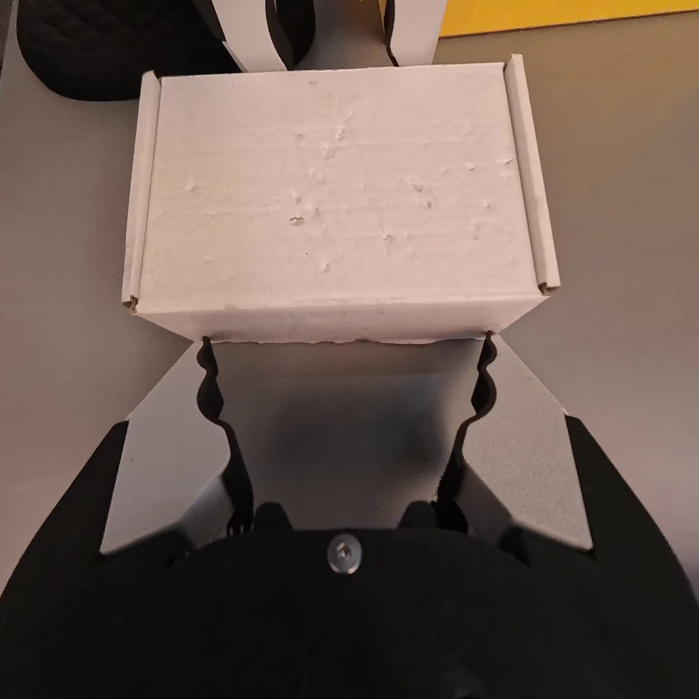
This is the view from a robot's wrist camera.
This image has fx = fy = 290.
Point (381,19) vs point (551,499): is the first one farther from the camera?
Yes
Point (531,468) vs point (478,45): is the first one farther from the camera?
No
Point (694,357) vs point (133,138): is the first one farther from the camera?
No
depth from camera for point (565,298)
15.7cm
